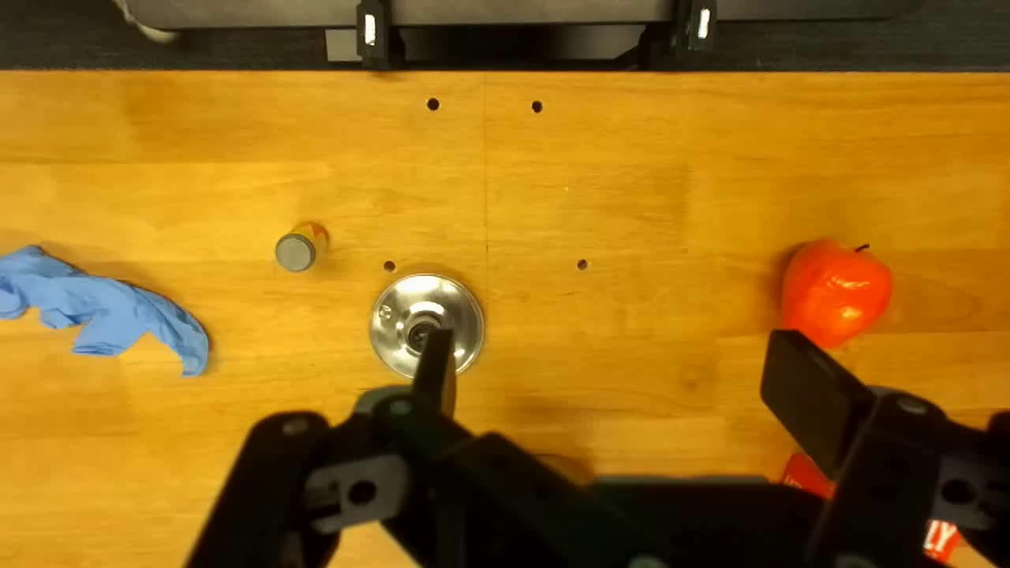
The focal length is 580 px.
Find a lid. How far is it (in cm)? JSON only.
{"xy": [405, 304], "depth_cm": 46.9}
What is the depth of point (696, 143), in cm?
45.9
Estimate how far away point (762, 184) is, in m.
0.471
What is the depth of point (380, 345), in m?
0.478
